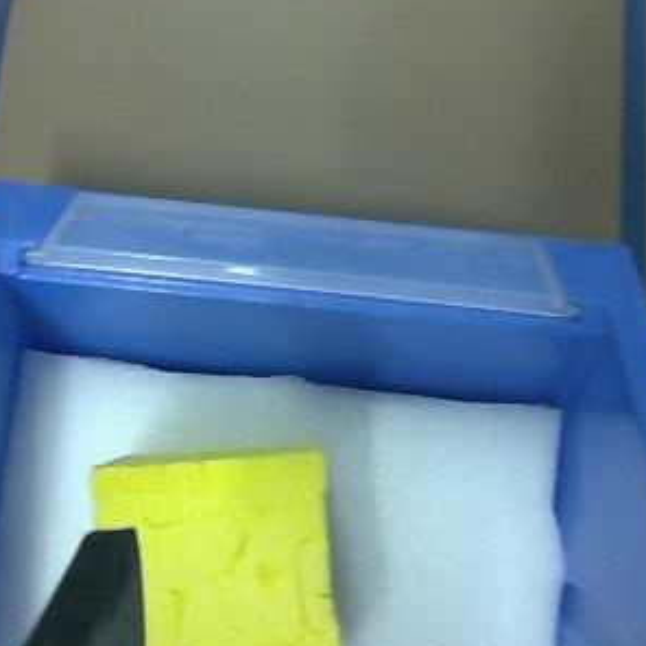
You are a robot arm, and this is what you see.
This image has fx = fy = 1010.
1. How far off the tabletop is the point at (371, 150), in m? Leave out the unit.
0.000
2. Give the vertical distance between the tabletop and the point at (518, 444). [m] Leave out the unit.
0.033
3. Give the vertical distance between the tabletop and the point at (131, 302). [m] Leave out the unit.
0.061
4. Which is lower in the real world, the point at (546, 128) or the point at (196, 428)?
point at (546, 128)
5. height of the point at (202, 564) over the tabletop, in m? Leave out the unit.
0.094
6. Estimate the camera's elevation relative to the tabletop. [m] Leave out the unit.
0.353
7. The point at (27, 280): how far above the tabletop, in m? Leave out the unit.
0.067
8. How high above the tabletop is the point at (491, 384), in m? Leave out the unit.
0.035
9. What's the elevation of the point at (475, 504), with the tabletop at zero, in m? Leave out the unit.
0.033
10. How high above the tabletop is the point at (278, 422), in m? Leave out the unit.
0.033
